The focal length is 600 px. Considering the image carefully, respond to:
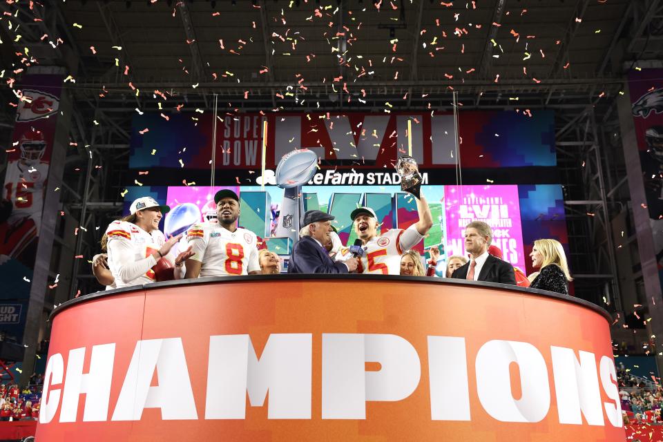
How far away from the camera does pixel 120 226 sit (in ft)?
12.8

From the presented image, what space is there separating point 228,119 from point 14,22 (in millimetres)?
4929

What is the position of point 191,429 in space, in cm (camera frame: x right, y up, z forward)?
(-65, -97, 277)

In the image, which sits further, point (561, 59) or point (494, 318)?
point (561, 59)

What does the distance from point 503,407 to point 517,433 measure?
14 cm

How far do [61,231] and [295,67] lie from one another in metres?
7.77

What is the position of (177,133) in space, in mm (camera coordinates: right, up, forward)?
(-3726, 2109, 14422)

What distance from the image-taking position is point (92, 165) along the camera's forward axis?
16250mm

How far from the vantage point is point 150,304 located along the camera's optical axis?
3100mm

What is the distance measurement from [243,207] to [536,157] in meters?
6.90

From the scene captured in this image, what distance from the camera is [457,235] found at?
523 inches

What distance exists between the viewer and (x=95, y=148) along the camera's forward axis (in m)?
16.0

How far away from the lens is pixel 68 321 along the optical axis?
351 cm

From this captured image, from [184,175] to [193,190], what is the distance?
499 millimetres

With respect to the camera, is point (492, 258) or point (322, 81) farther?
point (322, 81)

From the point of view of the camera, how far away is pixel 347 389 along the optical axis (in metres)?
2.77

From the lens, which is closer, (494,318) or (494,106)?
(494,318)

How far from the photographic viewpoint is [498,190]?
13.6 metres

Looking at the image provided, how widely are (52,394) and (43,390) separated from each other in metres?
0.28

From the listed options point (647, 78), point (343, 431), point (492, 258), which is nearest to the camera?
point (343, 431)

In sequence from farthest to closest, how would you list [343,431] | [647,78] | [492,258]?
1. [647,78]
2. [492,258]
3. [343,431]

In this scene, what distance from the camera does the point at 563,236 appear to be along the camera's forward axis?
13.3 meters

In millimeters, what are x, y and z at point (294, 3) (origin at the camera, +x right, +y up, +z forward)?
(-778, 4585, 12570)
